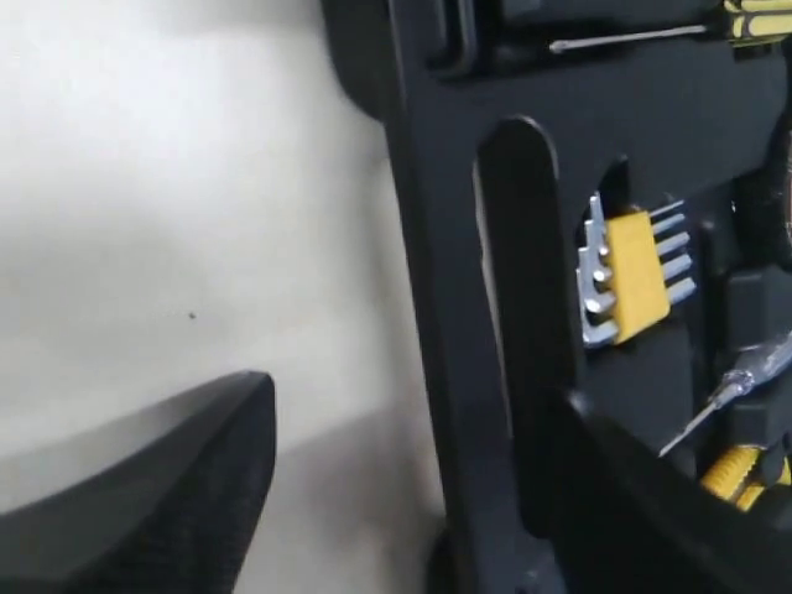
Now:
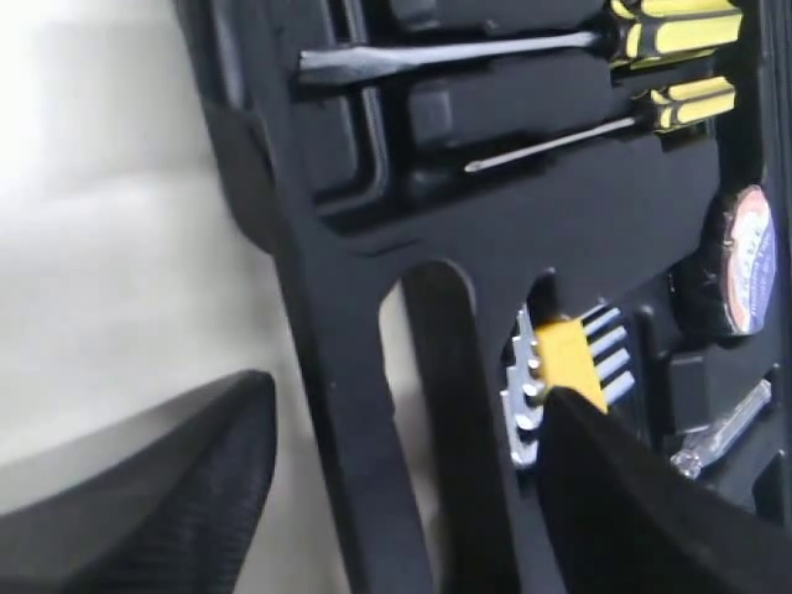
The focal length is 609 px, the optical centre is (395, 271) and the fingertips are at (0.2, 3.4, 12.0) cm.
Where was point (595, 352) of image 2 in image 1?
[661, 251]
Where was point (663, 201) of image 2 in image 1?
[732, 109]
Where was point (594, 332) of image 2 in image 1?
[660, 232]
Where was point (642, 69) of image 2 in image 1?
out of view
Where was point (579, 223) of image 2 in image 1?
[654, 116]
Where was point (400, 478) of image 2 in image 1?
[481, 309]
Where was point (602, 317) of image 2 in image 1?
[668, 219]
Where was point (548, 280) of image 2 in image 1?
[623, 167]
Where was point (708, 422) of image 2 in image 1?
[763, 341]
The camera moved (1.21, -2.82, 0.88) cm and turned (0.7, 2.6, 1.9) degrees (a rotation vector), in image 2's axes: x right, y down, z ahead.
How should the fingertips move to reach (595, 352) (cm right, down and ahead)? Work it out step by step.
Match in image 1: (661, 251)
Lens distortion: small
Corrected for the turn = (661, 251) rotated by (-0.7, -2.6, -1.9) degrees = (628, 251)
Shift in y = 251 - 352 = -101 px
Pixels from centre = 251 - 271 = -20 px
Depth = (focal length * move down - pixels from centre * move ahead) / shift = (609 * (-2.82) - (-20) * 0.88) / (-101) = (-1717.38 - (-17.6)) / (-101) = -1699.78 / (-101) = 16.8 cm
Right of the camera = (x - centre x) * depth / focal length = (595 - 395) * 16.8 / 609 = 5.5 cm
Down from the camera = (y - centre y) * depth / focal length = (352 - 271) * 16.8 / 609 = 2.2 cm
Offset = (right, down, depth) - fingertips = (5.5, 2.2, 16.8) - (0.2, 3.4, 12.0) = (5.3, -1.2, 4.8) cm
Between the fingers? no
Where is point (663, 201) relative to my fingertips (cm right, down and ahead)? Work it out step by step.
Match in image 1: (732, 109)
Lens distortion: small
Corrected for the turn = (732, 109) rotated by (-0.7, -2.6, -1.9) degrees = (691, 110)
Shift in y = 110 - 201 = -91 px
Pixels from centre = 110 - 271 = -161 px
Depth = (focal length * move down - pixels from centre * move ahead) / shift = (609 * (-2.82) - (-161) * 0.88) / (-91) = (-1717.38 - (-141.68)) / (-91) = -1575.7 / (-91) = 17.3 cm
Right of the camera = (x - centre x) * depth / focal length = (663 - 395) * 17.3 / 609 = 7.6 cm
Down from the camera = (y - centre y) * depth / focal length = (201 - 271) * 17.3 / 609 = -2.0 cm
Offset = (right, down, depth) - fingertips = (7.6, -2.0, 17.3) - (0.2, 3.4, 12.0) = (7.4, -5.4, 5.3) cm
Between the fingers? no
